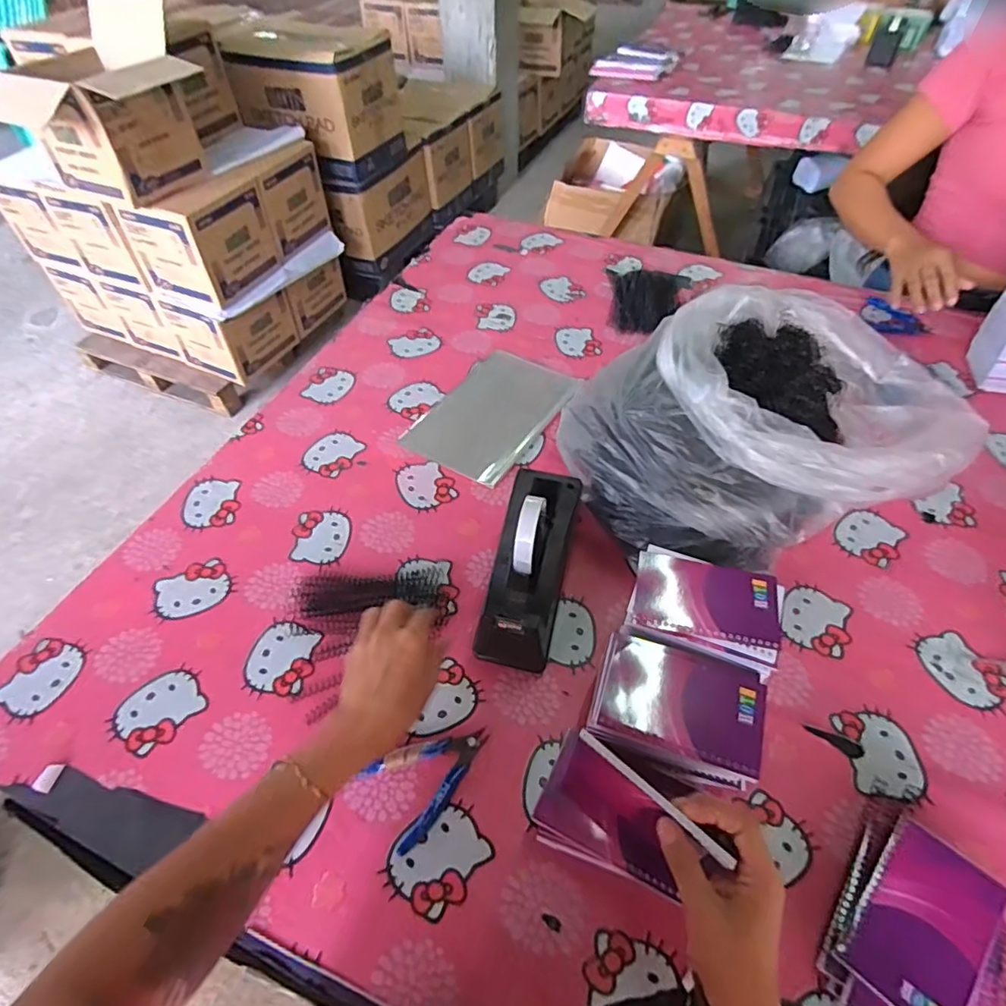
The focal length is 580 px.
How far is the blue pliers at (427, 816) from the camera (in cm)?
54.4
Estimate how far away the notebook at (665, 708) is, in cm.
49.4
